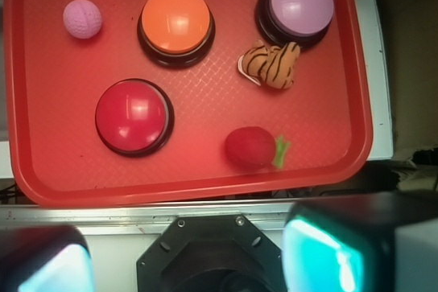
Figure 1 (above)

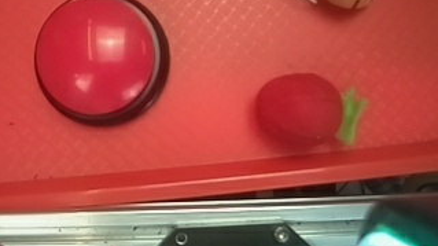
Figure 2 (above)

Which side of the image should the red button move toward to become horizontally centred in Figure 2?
right
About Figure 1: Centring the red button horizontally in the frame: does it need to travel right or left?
right
